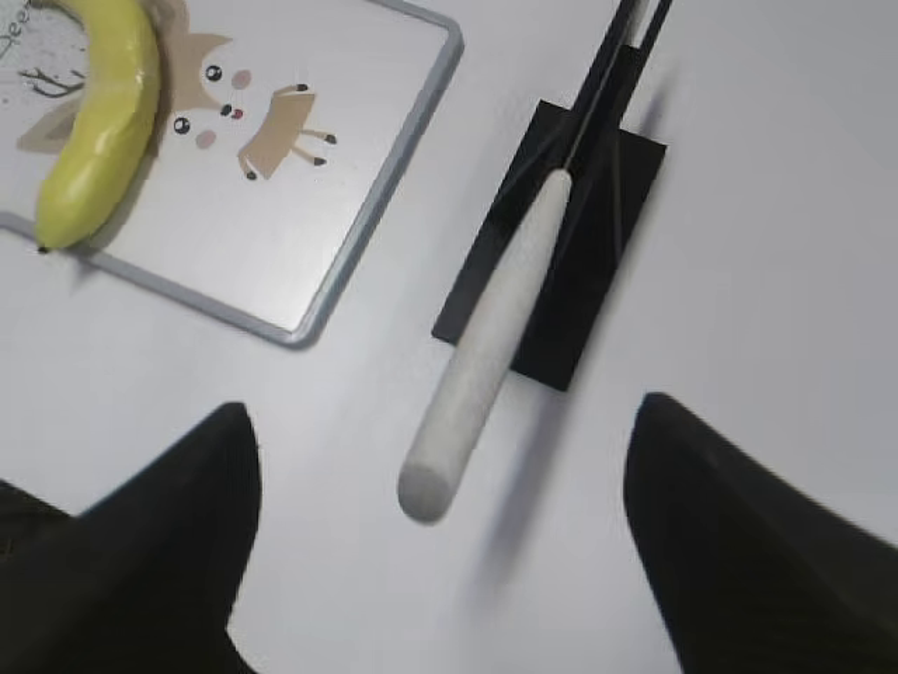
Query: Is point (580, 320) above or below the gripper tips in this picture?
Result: Above
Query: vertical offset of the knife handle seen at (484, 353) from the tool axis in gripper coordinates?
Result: Down by 1.1 in
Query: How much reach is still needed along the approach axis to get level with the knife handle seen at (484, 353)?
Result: 3.6 in
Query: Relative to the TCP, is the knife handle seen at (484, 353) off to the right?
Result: Yes
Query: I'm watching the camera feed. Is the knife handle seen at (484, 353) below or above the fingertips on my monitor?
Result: Above
